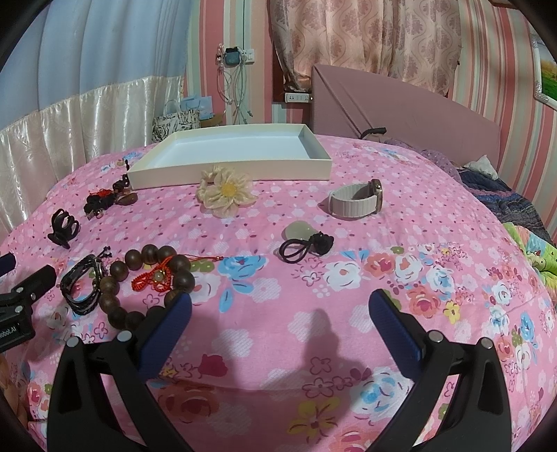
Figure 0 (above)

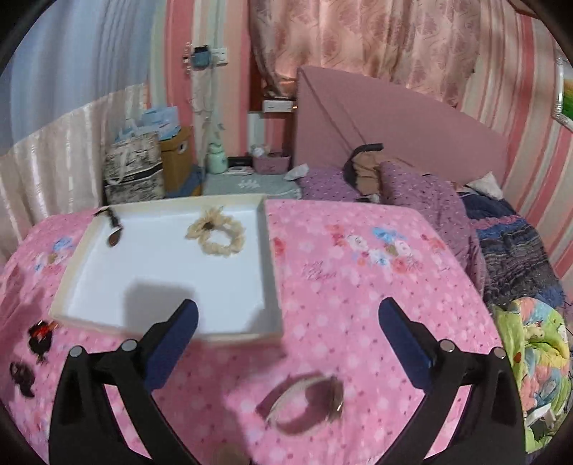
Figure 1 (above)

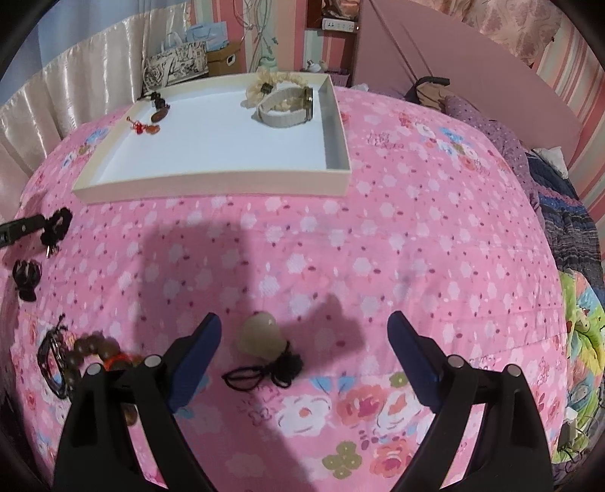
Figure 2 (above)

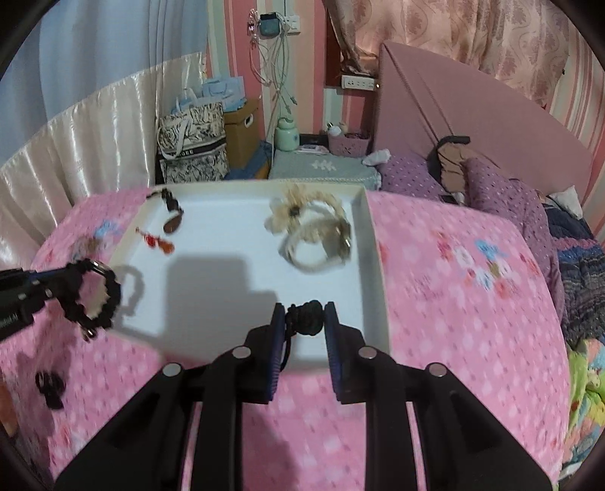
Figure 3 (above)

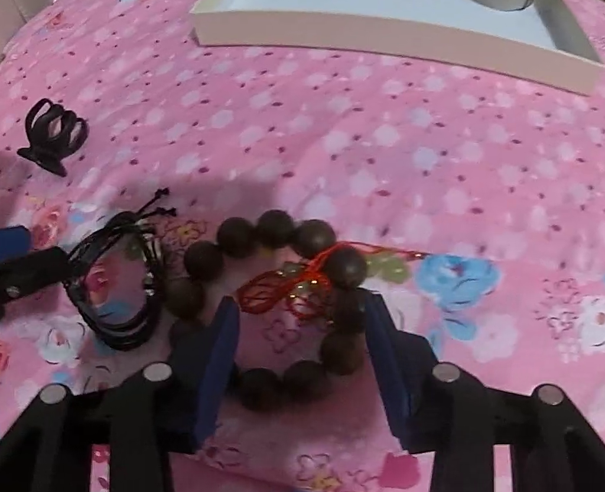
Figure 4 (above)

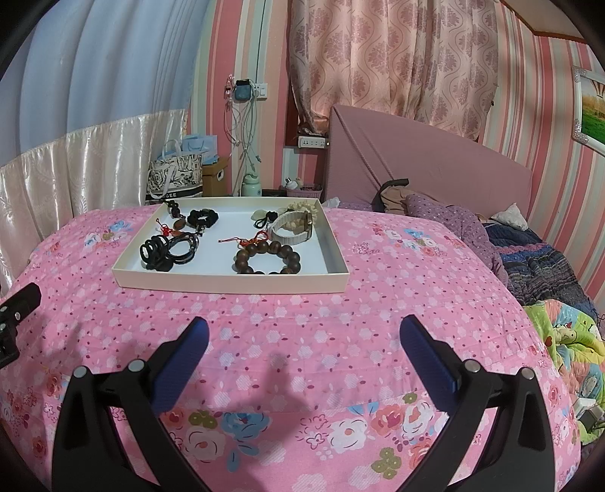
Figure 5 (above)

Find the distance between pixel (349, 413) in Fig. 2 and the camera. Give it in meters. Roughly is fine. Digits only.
0.13
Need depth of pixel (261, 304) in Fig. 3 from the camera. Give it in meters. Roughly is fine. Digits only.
0.24
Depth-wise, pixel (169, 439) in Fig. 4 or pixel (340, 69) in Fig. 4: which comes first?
pixel (169, 439) in Fig. 4
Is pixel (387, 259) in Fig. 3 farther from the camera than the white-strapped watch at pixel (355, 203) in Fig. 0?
yes
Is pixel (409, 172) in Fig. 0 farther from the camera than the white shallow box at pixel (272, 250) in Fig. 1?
yes
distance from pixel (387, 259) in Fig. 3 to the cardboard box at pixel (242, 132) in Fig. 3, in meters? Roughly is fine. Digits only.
0.86
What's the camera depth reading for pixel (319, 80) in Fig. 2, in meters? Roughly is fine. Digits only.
0.30
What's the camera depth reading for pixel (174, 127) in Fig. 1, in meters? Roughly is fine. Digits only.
0.91
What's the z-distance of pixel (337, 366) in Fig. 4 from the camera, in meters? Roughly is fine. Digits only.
0.14
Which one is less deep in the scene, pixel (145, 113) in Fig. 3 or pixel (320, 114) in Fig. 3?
pixel (145, 113) in Fig. 3
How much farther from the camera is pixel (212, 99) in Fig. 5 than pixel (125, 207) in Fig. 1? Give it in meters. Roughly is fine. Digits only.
0.68
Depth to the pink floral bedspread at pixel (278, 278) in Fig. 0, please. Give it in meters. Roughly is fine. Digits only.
0.18
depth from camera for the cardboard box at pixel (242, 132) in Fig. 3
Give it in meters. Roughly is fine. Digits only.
0.87
